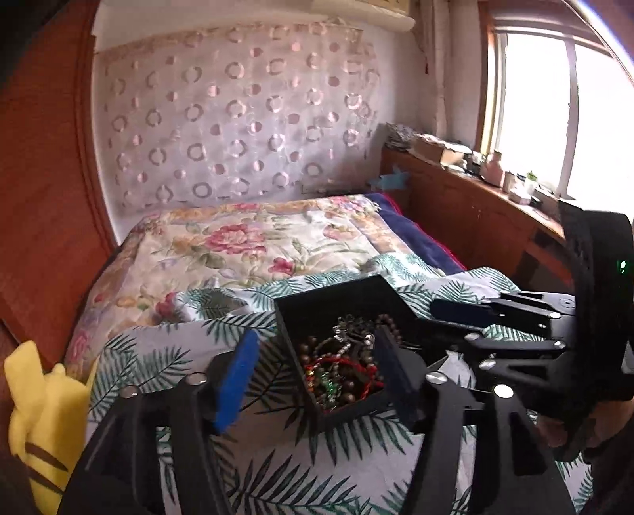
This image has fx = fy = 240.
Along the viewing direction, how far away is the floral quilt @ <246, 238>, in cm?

100.5 cm

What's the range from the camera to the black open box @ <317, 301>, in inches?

10.1 in

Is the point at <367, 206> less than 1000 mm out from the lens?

Nope

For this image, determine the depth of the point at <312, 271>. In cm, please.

82.1 cm

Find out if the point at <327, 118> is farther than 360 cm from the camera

Nope

